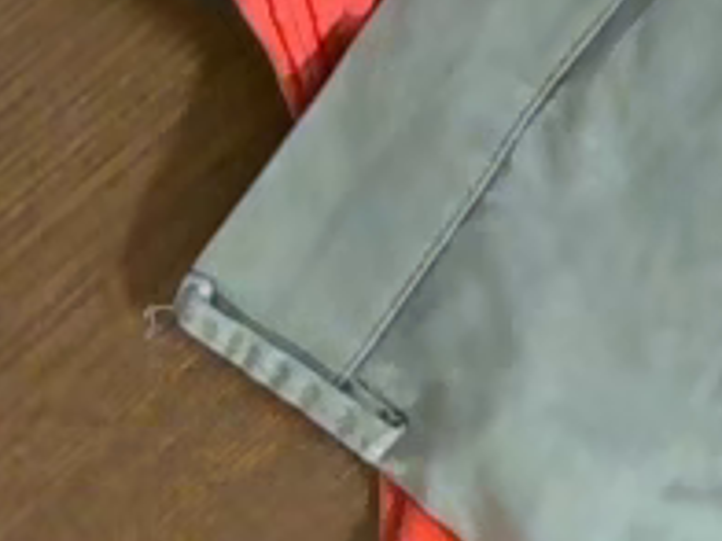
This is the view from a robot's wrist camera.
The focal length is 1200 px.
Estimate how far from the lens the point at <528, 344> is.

The camera is 22.6 cm from the point at <528, 344>.

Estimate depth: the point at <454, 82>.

Looks like 22.7 cm.

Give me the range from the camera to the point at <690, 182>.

22.6 cm, roughly.

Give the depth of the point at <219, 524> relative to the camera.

About 25.4 cm.

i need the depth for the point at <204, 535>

The point at <204, 535> sits about 25.4 cm away.

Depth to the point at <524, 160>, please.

Somewhere near 22.7 cm.

